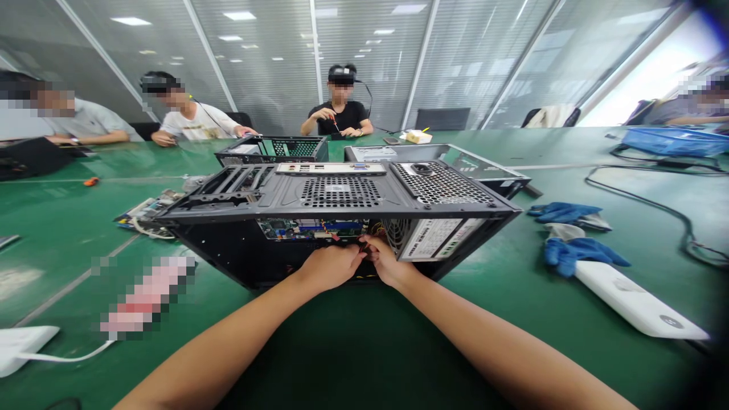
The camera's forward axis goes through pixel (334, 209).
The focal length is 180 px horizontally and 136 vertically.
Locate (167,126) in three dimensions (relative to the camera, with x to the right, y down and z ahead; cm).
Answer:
(-139.1, -91.5, 149.2)

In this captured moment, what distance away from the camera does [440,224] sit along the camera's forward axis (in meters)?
0.20

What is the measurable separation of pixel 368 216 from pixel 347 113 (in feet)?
4.98

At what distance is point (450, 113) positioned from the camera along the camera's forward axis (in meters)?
1.63

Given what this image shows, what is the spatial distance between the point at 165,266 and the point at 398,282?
1.450 ft

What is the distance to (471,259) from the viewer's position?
0.41 m

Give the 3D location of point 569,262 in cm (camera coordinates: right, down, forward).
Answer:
(48.5, 14.5, 36.8)

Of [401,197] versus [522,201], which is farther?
[522,201]

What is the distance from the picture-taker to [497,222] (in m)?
0.18

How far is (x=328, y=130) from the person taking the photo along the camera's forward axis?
1.48m

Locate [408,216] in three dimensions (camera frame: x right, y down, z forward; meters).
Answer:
(0.073, 0.009, 0.175)

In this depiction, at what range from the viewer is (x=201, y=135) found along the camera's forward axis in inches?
60.78

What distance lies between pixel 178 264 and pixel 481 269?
63.4 cm

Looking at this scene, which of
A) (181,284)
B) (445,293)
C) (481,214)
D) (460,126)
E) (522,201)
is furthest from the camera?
(460,126)

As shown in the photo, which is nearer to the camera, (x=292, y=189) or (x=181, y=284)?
(x=292, y=189)

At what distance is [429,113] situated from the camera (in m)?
1.57

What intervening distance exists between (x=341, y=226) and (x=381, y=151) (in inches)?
17.07

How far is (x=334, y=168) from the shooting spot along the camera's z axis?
0.27m

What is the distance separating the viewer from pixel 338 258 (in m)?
0.29

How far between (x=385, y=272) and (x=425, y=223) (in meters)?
0.17

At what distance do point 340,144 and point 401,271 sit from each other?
1.17m

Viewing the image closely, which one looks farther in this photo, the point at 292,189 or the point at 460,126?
the point at 460,126

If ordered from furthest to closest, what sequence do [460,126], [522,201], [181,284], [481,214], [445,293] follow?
1. [460,126]
2. [522,201]
3. [181,284]
4. [445,293]
5. [481,214]
